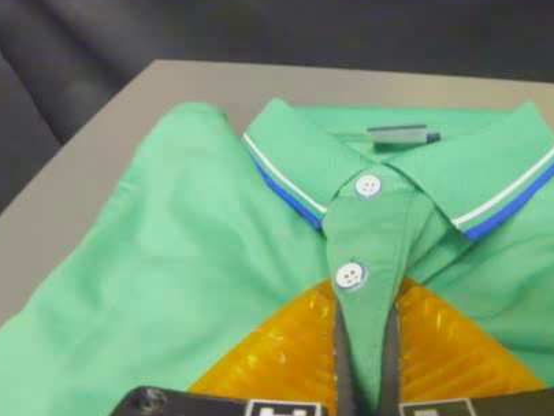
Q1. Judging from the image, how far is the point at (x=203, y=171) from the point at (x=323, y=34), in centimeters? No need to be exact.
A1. About 47cm.

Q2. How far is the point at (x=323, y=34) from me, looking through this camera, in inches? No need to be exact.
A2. 23in.

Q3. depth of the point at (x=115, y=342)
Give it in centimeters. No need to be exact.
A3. Somewhere near 17cm.

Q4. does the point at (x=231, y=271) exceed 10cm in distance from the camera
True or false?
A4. True

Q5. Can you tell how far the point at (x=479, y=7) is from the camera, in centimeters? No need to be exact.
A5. The camera is 48cm from the point at (x=479, y=7).

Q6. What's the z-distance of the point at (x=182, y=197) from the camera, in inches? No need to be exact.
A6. Estimated at 8in.

